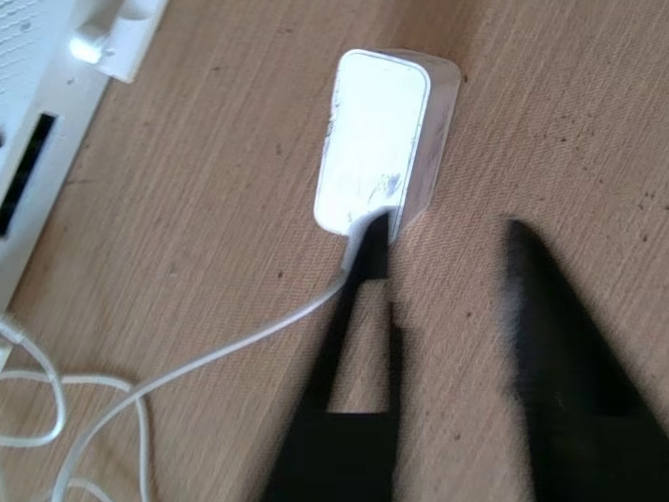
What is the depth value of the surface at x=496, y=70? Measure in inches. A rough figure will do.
The depth is 9 inches.
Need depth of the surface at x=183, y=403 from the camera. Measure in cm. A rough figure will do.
That's 26 centimeters.
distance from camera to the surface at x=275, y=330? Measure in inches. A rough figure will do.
Looks like 10 inches.
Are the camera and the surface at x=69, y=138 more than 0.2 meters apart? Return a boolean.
True
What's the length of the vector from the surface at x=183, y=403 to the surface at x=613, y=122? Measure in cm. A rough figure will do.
It comes to 20 centimeters.
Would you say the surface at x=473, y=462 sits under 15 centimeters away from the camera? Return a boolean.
False
